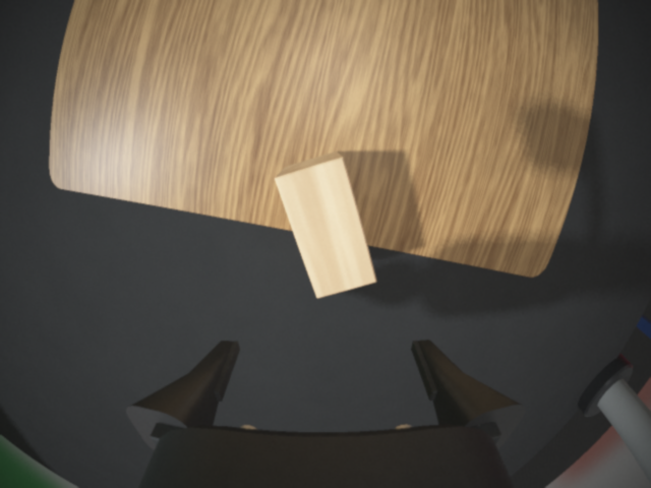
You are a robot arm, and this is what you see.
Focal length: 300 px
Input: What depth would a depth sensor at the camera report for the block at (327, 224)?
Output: 4.3in.
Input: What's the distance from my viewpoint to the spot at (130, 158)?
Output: I'd say 5.1in.
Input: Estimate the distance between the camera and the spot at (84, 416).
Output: Approximately 8.6in.
